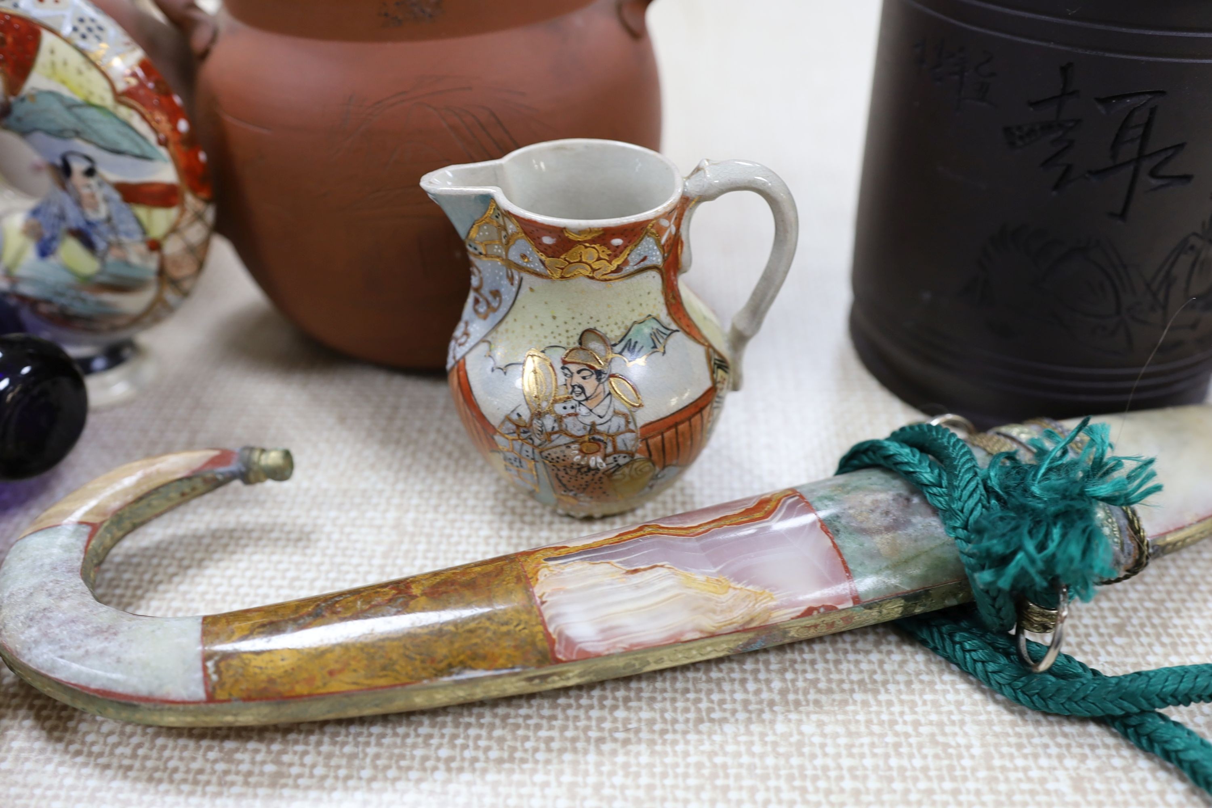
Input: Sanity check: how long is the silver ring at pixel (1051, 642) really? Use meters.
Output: Estimated 0.019 m.
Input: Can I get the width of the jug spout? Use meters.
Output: Best guess: 0.015 m.
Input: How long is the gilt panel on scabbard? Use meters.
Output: Maybe 0.071 m.
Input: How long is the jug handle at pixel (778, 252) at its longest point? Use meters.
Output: Roughly 0.053 m at its longest.
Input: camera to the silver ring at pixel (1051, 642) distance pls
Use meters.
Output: The depth is 0.303 m.
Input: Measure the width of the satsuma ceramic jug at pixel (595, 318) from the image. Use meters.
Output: Maybe 0.085 m.
